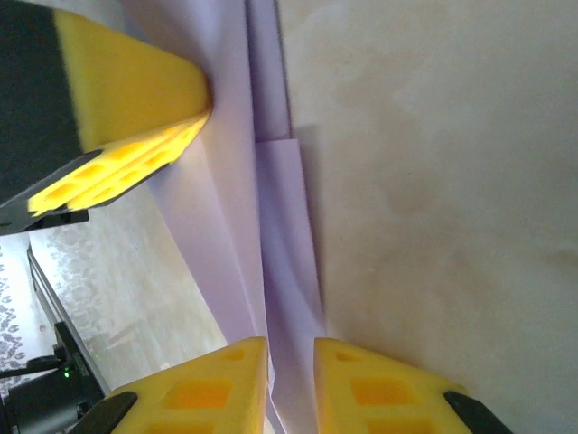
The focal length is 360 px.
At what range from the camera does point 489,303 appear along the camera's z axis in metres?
0.065

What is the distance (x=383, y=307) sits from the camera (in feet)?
0.271

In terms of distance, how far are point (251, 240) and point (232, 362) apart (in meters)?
0.045

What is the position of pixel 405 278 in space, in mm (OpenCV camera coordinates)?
(25, 12, 77)

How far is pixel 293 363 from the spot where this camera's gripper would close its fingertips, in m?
0.021

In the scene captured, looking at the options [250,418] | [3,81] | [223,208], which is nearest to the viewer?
[250,418]

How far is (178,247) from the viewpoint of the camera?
157 mm

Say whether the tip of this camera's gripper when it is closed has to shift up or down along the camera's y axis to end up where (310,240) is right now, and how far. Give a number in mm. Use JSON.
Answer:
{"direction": "up", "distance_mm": 30}

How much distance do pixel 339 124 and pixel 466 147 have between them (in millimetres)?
29

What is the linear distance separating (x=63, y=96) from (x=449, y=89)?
0.285 ft

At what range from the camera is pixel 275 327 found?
11.4cm

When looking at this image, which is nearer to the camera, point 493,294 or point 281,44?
point 493,294

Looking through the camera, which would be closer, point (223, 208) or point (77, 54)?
point (77, 54)

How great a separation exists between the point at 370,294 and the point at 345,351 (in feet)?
0.047

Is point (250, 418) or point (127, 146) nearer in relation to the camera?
point (250, 418)

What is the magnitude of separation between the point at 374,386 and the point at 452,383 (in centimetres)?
1.5

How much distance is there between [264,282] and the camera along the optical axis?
11.4cm

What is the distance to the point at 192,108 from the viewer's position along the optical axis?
10.6cm

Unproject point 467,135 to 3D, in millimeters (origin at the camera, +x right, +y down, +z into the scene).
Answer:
(31, -15, 62)

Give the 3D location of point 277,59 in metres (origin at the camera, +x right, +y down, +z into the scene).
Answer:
(-0.003, -0.042, 0.091)

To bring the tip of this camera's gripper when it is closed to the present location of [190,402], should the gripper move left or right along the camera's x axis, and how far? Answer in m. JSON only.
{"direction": "left", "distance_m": 0.020}

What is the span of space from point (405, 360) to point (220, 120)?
0.283 ft

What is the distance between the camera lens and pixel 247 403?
0.061 m

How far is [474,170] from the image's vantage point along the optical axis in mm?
62

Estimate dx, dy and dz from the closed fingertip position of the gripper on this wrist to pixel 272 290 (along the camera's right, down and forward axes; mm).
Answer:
(-6, -13, 19)

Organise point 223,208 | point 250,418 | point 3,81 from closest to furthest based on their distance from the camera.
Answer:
1. point 250,418
2. point 3,81
3. point 223,208

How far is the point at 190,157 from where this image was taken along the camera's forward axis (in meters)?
0.133
